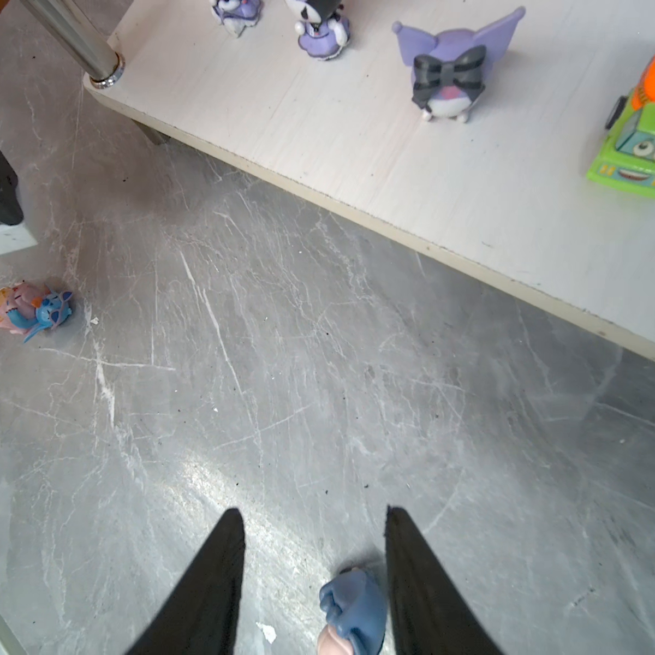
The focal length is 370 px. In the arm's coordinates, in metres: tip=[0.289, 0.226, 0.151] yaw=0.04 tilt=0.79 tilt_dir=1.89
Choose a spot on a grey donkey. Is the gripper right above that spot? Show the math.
Grey donkey: pixel (355, 606)
Going straight down, the gripper lands at: (376, 476)
Gap right in the picture ≈ -0.009 m
Gap up in the picture ≈ -0.056 m
Picture right, in the arm's axes = (cos(yaw), sin(yaw)) = (cos(0.04), sin(0.04)) = (0.999, 0.040)
Picture up, in the arm's axes = (-sin(yaw), cos(yaw)) = (-0.040, 0.999)
Move = gap right × picture right + gap up × picture up = -0.009 × (0.999, 0.040) + (-0.056) × (-0.040, 0.999) = (-0.007, -0.056) m
Goal = tip + move = (0.289, 0.226) + (-0.007, -0.056) = (0.282, 0.170) m
Distance to move = √((-0.007)² + (-0.056)²) = 0.056 m
Lined up (within 0.02 m)? 0.056 ≥ 0.02, so no
